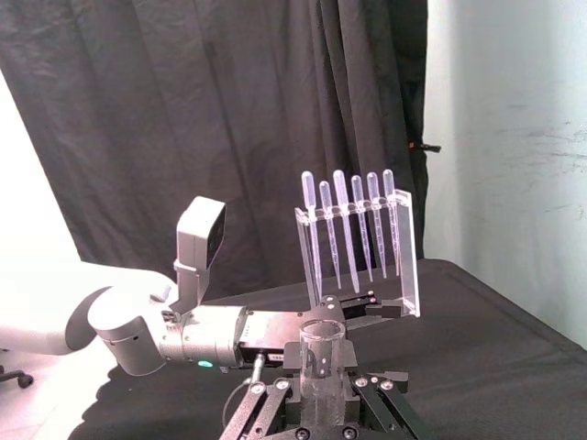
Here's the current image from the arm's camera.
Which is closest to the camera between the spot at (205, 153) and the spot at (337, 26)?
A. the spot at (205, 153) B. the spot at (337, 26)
B
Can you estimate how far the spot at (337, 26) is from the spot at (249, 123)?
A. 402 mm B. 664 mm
A
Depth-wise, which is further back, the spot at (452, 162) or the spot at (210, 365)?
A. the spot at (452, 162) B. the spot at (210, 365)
A
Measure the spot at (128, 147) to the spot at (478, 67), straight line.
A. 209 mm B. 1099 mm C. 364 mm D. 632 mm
B
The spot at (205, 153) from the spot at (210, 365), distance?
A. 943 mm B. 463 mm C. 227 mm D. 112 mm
A
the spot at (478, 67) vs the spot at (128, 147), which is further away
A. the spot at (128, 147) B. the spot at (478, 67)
A
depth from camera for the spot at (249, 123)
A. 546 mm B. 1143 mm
B
